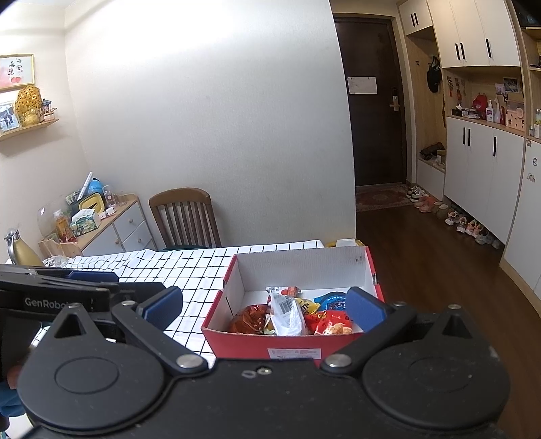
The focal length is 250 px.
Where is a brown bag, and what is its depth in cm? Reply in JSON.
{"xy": [249, 324], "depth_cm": 39.3}
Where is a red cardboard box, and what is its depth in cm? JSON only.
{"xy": [291, 348], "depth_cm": 33.2}
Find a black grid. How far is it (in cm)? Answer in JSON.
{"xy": [189, 270], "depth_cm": 68.4}
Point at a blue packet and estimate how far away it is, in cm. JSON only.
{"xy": [330, 301], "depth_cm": 44.3}
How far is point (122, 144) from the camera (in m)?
1.256
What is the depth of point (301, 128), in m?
1.189
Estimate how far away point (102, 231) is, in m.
1.063
